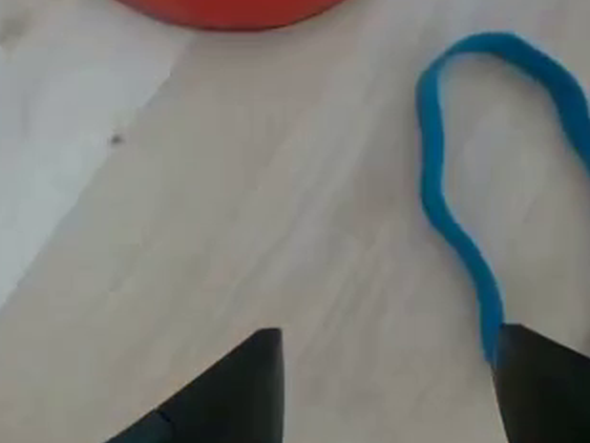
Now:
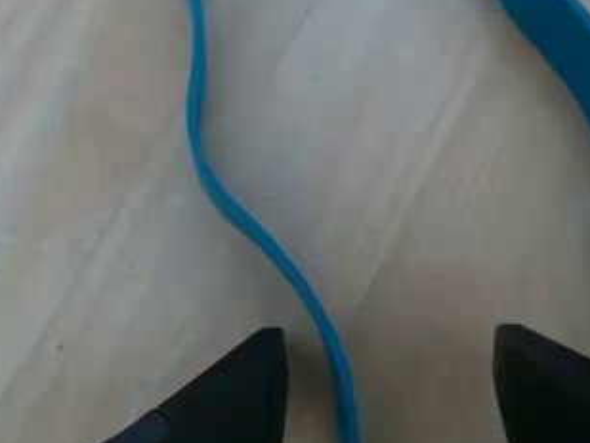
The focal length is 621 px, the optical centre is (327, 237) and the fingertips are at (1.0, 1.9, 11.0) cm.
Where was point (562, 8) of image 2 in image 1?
out of view
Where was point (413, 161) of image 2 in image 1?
[518, 206]
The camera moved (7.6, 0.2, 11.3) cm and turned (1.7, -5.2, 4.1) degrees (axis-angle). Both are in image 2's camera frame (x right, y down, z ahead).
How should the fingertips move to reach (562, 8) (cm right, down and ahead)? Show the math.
Same point in image 1: out of view, so can't triangulate
Depth by eye ≈ 10.9 cm
Right of the camera = (x − centre x) × depth ÷ focal length = (562 − 327) × 10.9 ÷ 621 = 4.1 cm
Down from the camera = (y − centre y) × depth ÷ focal length = (8 − 237) × 10.9 ÷ 621 = -4.0 cm
Offset = (right, down, depth) − fingertips = (4.1, -4.0, 10.9) − (1.0, 1.9, 11.0) = (3.1, -5.9, -0.1) cm
Between the fingers? no
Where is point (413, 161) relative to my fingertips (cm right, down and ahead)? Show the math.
Same point in image 1: (518, 206)
Lens distortion: small
Without the rotation = (518, 206) rotated by (-1.7, 5.2, -4.1) degrees = (579, 208)
Shift in x = 579 − 413 = 166 px
Pixels from centre = 579 − 327 = 252 px
Depth = (focal length × move right − pixels from centre × move ahead) ÷ shift = (621 × 7.6 − 252 × 11.3) ÷ 166 = (4719.6 − 2847.6) ÷ 166 = 1872 ÷ 166 = 11.3 cm
Right of the camera = (x − centre x) × depth ÷ focal length = (413 − 327) × 11.3 ÷ 621 = 1.6 cm
Down from the camera = (y − centre y) × depth ÷ focal length = (161 − 237) × 11.3 ÷ 621 = -1.4 cm
Offset = (right, down, depth) − fingertips = (1.6, -1.4, 11.3) − (1.0, 1.9, 11.0) = (0.6, -3.3, 0.3) cm
Between the fingers? no
